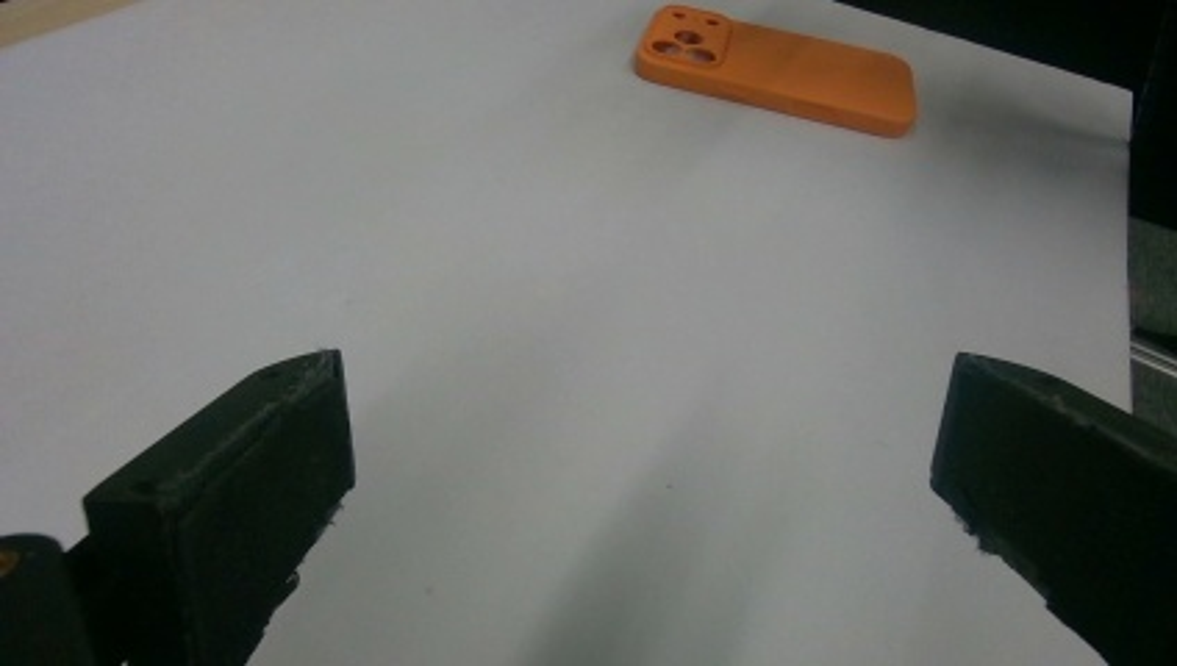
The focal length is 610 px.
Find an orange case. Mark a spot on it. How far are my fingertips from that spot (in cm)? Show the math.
Where the fingertips would meet: at (640, 373), depth: about 11.4 cm
Orange case: at (775, 70), depth: about 33.0 cm
Ahead = object depth - fingertip depth = 33.0 - 11.4 = 21.6 cm
Right of the fingertips: about 9.3 cm
Down from the fingertips: about -15.2 cm
Total distance = sqrt(ahead^2 + right^2 + down^2) = sqrt(21.6^2 + 9.3^2 + (-15.2)^2) = 28.0 cm
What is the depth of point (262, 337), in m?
0.201
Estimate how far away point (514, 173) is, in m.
0.268
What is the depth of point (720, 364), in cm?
21.4
